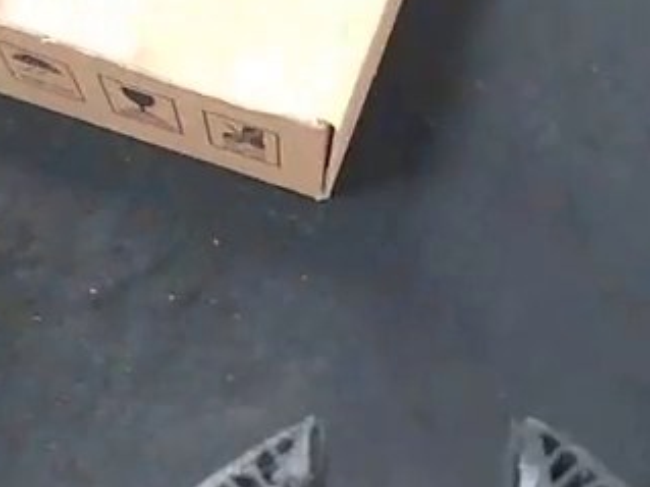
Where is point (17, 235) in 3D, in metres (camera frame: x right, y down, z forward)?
(-0.092, -0.002, 0.291)

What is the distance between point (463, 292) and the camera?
0.940 ft

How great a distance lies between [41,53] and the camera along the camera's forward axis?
27.7cm

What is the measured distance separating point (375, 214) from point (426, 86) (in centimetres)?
4.9

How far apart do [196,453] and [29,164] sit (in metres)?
0.104

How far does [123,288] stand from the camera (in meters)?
0.286

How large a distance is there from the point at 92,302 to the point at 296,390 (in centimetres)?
6.6

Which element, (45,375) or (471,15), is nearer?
(45,375)

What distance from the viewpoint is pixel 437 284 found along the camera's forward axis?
0.942ft

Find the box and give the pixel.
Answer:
(115,86)

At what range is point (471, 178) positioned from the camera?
299 mm

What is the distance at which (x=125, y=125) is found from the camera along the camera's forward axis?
11.66 inches

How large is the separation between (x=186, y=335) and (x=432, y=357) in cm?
7.5

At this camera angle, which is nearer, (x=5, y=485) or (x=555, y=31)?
(x=5, y=485)

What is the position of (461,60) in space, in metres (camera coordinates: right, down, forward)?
(0.046, -0.062, 0.313)

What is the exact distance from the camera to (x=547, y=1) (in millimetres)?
320

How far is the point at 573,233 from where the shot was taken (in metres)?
0.293
